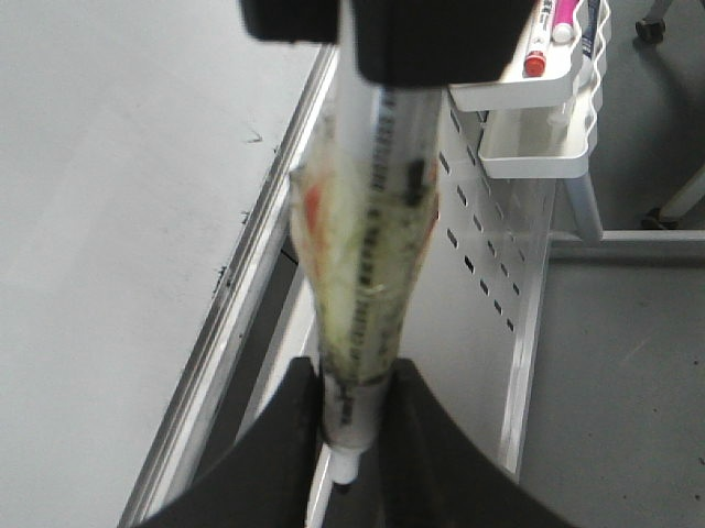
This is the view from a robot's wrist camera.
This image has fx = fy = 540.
So how far away from us is the surface at (638, 147) in this picture in cm? Number only. -> 108.0
Report the depth value at the surface at (132, 451). (Unit: cm) Number only. -> 17.4
how far away is the surface at (453, 220) from the camera in this shot
(Unit: cm) Number only. -> 41.6
Camera-wise, the surface at (386, 435) or the surface at (191, 185), which is closer? -> surface at (386, 435)
Which sits closer to the camera, the surface at (552, 454) or the surface at (166, 287), in this frame? -> surface at (166, 287)
Next, the distance between the surface at (132, 451) and the surface at (638, 147). (Unit: cm) Number only. -> 113.3
